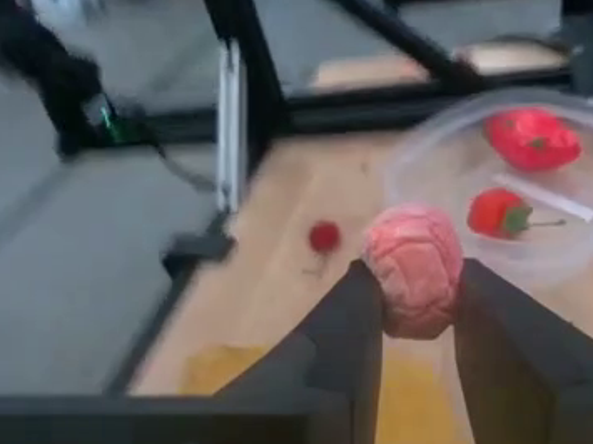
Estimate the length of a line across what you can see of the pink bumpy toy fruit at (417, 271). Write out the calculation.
Actual size ≈ 2.5 cm
Edges: (397, 207), (438, 336)
Size in pixels = √((438 - 397)² + (336 - 207)²) = 135 px
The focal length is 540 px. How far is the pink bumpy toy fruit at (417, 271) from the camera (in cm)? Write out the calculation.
Distance from the camera = focal length · actual size / size in pixels = 540 · 2.5 / 135 = 10.0 cm
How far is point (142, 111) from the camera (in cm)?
65.8
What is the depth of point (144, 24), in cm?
439.2
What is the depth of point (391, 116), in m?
0.537
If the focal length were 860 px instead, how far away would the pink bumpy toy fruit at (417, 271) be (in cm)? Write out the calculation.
Distance from the camera = focal length · actual size / size in pixels = 860 · 2.5 / 135 = 15.9 cm
